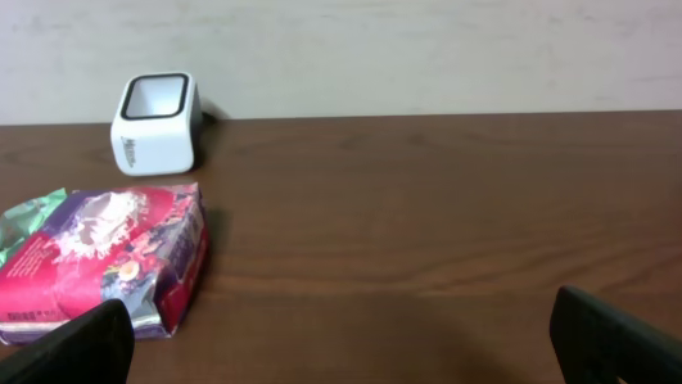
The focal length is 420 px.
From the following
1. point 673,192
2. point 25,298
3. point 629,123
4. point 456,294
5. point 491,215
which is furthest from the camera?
point 629,123

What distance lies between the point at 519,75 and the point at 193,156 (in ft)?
1.452

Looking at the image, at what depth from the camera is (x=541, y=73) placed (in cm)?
57.0

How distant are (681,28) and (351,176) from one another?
0.478m

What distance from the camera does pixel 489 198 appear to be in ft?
1.387

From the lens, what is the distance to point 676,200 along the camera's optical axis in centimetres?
41.1

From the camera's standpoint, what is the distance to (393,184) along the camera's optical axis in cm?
44.9

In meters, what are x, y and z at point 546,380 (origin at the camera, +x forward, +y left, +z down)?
(0.257, -0.125, 0.115)

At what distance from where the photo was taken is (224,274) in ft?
1.122

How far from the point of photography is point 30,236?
0.979 ft

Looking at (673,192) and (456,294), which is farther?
(673,192)

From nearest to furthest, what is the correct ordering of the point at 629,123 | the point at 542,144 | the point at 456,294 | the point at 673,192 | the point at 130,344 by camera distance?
the point at 130,344 < the point at 456,294 < the point at 673,192 < the point at 542,144 < the point at 629,123

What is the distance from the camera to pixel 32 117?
0.609 metres

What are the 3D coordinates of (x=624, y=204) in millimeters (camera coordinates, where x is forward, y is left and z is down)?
(407, -275, 12)

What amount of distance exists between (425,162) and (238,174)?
0.217 m

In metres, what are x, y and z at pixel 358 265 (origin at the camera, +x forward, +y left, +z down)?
(0.346, -0.015, 0.060)

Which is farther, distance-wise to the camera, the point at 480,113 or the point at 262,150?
the point at 480,113

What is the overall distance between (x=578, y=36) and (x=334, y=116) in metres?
0.341

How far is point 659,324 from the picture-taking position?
0.289m

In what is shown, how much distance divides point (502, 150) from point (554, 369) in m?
0.295

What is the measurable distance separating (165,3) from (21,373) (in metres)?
0.561

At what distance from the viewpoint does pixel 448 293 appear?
0.318 m
